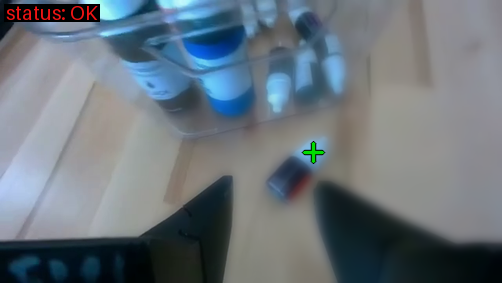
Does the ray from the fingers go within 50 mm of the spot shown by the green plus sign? yes
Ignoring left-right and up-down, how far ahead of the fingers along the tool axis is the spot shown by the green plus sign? Close to 57 mm.
